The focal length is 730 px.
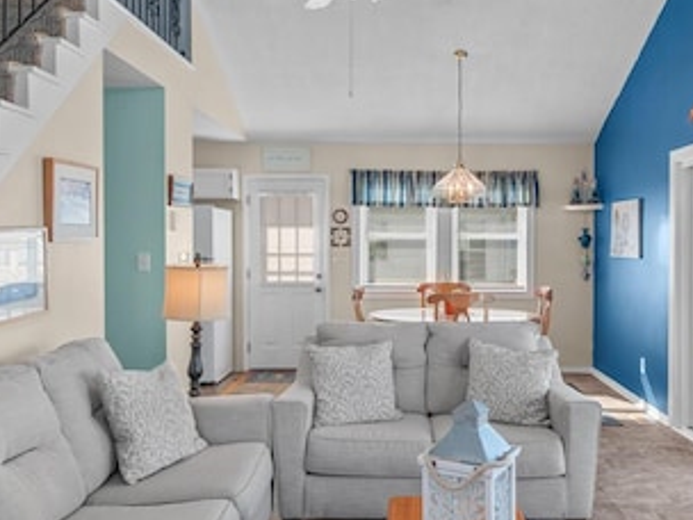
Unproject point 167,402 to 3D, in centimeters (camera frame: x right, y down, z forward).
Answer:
(-70, 57, 309)

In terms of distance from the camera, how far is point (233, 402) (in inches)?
133

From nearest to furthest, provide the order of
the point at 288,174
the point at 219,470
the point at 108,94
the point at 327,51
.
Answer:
the point at 219,470
the point at 108,94
the point at 327,51
the point at 288,174

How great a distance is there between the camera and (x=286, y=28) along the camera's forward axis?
5471 mm

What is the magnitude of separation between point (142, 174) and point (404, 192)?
3.10 meters

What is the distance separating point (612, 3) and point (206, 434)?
3.94 m

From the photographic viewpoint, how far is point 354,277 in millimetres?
7431

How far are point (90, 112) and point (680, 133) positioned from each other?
371cm

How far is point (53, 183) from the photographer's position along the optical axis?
351cm

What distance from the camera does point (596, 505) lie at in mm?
3613

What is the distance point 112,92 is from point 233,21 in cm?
115

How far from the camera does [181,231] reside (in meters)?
5.23

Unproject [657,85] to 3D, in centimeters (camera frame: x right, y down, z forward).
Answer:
(235, -132, 515)

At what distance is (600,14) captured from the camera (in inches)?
199

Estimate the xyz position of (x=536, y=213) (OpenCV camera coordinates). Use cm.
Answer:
(196, -48, 724)

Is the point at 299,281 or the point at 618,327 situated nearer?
the point at 618,327

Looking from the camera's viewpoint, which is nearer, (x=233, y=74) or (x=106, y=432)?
(x=106, y=432)

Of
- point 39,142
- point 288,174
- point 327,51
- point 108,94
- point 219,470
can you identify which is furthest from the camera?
point 288,174

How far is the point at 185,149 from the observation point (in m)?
5.24

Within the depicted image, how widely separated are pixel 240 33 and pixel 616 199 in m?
3.52

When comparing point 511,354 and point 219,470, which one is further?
point 511,354

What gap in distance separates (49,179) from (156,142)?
1.36 meters

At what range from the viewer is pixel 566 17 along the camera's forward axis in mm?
5109
